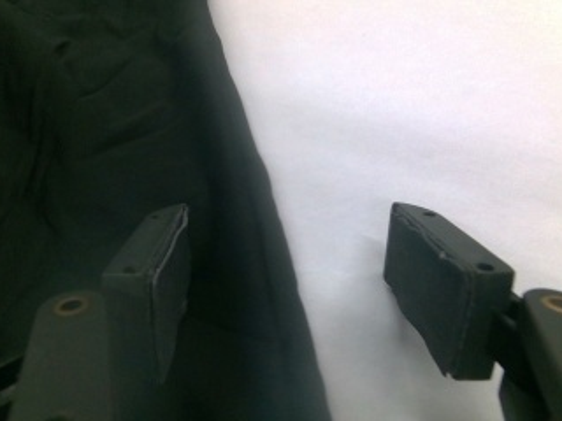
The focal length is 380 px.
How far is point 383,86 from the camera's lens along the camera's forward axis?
0.518 ft

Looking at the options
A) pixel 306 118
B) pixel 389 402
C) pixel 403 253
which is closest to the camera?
pixel 403 253

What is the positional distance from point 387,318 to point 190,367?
6.6cm

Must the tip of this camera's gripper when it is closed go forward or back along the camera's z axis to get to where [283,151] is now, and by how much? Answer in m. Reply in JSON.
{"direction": "forward", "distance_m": 0.035}

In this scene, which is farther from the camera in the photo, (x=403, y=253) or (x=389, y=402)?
(x=389, y=402)

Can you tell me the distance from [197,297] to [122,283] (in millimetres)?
65

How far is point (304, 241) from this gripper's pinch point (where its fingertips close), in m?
0.018

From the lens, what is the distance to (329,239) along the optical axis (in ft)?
0.461

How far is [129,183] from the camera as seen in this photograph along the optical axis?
0.457 feet

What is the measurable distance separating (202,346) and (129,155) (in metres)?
0.079

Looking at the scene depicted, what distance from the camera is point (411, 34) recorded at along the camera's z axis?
16.6 cm

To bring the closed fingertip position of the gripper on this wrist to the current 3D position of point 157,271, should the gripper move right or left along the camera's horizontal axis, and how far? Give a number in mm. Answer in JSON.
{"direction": "left", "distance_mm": 23}

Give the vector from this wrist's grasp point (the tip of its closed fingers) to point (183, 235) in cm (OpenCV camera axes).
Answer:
(-2.4, 0.0, -2.3)

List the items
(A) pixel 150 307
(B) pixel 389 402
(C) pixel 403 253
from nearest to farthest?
(A) pixel 150 307 → (C) pixel 403 253 → (B) pixel 389 402

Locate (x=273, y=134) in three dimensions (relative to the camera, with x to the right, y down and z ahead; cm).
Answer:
(-0.3, -3.0, 15.2)

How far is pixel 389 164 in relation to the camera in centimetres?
14.7

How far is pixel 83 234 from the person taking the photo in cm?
13.3

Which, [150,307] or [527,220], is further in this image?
[527,220]

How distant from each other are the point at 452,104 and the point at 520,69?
3.1 cm

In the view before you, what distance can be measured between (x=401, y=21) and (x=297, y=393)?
0.154m

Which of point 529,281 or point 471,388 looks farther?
point 529,281

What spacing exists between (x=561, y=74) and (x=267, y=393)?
0.159m

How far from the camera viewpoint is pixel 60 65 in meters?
0.162

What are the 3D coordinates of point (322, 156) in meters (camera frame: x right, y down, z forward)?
(0.016, -0.021, 0.150)

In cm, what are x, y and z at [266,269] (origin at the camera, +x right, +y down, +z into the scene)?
(-0.5, 1.9, 12.2)

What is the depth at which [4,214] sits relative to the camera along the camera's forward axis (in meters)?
0.142

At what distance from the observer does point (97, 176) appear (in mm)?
141
